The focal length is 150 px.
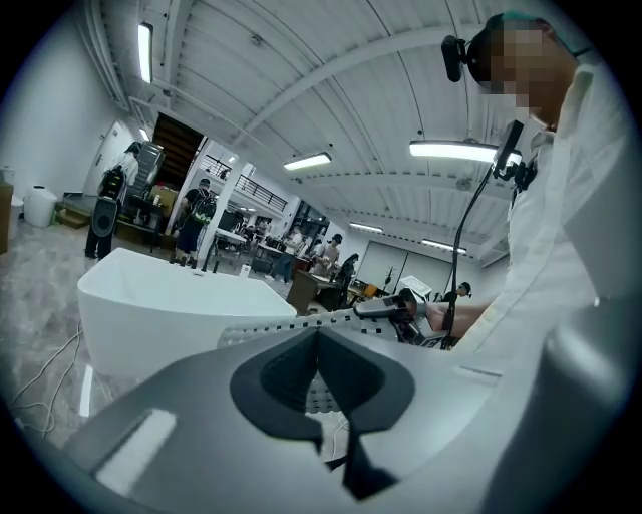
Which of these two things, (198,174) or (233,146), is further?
(198,174)

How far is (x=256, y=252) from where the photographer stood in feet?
13.322

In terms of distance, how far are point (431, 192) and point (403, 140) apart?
118.7 centimetres

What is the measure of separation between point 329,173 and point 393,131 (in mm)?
1813

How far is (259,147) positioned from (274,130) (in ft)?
2.752

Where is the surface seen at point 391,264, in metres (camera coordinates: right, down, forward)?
(2.438, 0.342, 4.677)

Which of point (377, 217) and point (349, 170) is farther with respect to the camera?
point (377, 217)

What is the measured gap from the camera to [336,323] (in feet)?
0.872

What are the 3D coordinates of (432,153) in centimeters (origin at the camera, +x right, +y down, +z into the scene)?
(121.4, -106.8, 118.6)

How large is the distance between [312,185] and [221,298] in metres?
3.455

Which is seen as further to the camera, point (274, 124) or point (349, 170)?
point (349, 170)

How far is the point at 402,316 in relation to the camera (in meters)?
0.255

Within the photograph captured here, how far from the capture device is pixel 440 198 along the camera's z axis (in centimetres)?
217.7

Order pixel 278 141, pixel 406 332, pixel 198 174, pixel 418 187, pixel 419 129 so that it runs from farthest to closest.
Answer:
pixel 198 174 > pixel 278 141 > pixel 418 187 > pixel 419 129 > pixel 406 332

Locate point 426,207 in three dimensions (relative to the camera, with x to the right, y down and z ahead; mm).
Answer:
(2278, -980, 2682)

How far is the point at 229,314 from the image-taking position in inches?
30.67

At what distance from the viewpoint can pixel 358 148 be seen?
202.3 centimetres

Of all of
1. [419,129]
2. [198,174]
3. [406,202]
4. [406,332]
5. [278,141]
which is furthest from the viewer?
[198,174]

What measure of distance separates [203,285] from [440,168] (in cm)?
302.4

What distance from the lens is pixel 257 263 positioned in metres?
3.983

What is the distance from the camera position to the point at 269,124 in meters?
2.050

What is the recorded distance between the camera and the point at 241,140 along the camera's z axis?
2438 mm

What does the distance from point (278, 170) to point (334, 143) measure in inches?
82.41
